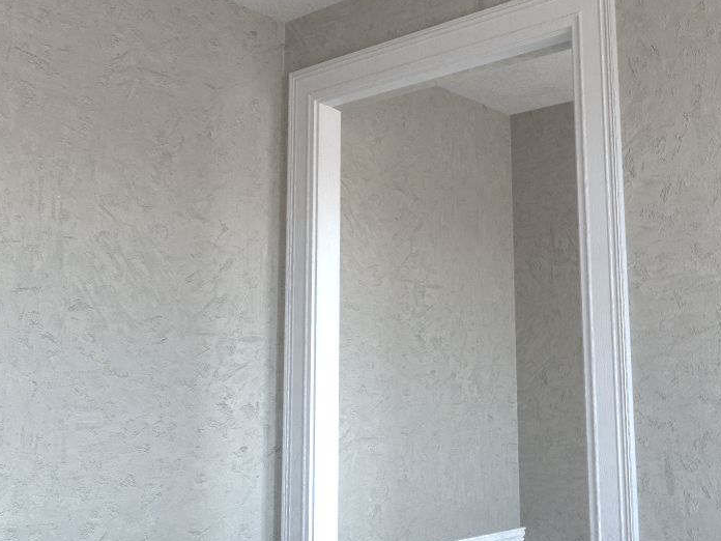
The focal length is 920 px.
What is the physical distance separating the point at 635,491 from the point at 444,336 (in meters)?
2.63

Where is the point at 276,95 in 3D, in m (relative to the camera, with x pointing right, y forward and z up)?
(-0.47, 5.10, 0.98)

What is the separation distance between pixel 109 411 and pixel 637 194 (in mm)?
2481

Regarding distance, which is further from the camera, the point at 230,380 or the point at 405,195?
the point at 405,195

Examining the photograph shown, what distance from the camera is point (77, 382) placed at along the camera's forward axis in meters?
4.06

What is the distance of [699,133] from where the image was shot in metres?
3.51

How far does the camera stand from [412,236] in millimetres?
5916

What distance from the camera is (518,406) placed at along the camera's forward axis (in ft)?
21.8

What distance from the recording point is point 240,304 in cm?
479

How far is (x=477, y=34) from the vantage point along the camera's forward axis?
4.24m

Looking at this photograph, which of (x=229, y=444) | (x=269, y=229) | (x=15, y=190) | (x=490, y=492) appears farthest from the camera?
(x=490, y=492)

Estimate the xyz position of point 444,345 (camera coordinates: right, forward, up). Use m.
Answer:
(0.56, 6.07, -0.49)

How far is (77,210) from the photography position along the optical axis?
4.12 metres

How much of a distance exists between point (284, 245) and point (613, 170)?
1.97 metres

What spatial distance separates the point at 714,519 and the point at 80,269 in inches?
110

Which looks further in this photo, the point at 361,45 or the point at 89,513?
the point at 361,45

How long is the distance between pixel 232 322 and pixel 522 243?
2.77 m

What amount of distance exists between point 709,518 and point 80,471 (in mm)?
2573

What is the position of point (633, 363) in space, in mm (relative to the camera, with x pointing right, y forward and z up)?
(1068, 3600, -362)

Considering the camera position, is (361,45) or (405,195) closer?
(361,45)

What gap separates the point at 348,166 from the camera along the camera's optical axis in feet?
18.1

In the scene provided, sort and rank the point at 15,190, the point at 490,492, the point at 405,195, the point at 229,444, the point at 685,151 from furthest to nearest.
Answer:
the point at 490,492
the point at 405,195
the point at 229,444
the point at 15,190
the point at 685,151

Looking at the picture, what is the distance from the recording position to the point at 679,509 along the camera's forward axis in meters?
3.43
